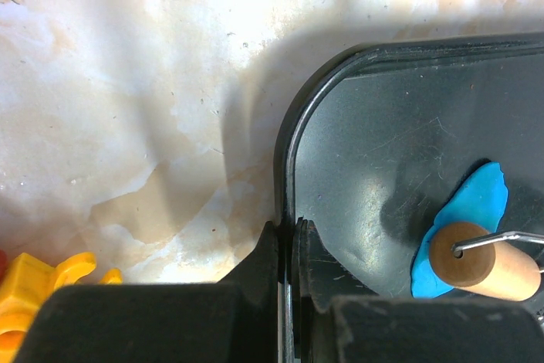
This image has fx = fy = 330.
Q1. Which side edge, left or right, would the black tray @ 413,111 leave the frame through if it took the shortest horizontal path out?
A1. right

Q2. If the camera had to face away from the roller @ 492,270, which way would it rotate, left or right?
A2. left

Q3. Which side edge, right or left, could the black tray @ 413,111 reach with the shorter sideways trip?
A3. right

